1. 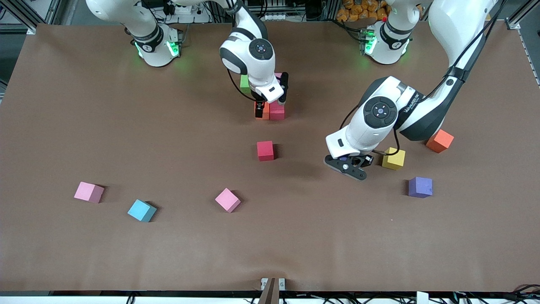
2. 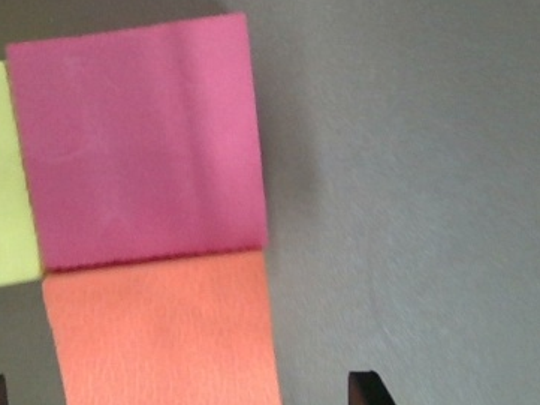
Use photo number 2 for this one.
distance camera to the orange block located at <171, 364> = 6 inches
